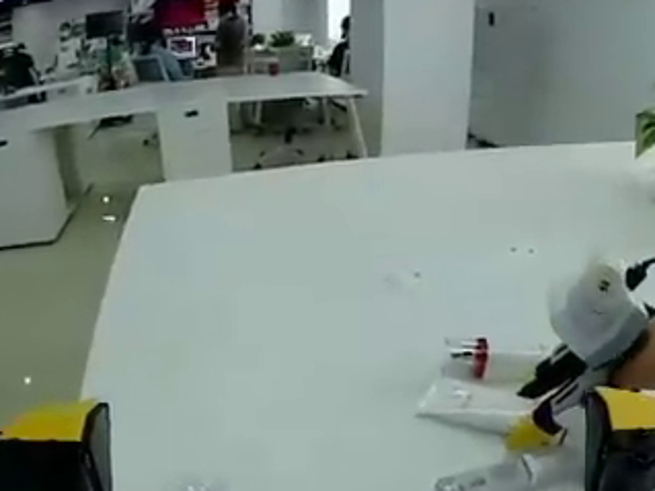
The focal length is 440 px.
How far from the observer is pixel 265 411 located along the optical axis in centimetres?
43.7

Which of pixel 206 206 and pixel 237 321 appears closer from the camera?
pixel 237 321

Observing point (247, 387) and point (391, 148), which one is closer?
point (247, 387)

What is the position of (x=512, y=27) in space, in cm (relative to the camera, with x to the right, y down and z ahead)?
(149.2, -173.0, 295.1)

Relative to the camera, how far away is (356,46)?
2899 mm

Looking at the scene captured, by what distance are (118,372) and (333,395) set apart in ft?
0.87

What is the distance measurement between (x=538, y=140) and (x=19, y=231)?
146.20 inches

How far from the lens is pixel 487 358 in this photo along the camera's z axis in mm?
453

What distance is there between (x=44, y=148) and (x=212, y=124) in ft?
3.44

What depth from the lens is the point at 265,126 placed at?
3378 millimetres

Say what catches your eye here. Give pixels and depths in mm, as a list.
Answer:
- tube (473, 403): 429 mm

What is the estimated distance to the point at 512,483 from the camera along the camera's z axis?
0.32 m

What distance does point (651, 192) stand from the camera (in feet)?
3.09

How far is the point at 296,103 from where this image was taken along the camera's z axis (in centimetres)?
336.2

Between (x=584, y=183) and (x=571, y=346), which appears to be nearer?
(x=571, y=346)

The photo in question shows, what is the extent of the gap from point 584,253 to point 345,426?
1.795ft

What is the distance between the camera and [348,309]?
1.956 ft

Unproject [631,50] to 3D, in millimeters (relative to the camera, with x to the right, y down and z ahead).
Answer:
(1891, -1168, 2003)
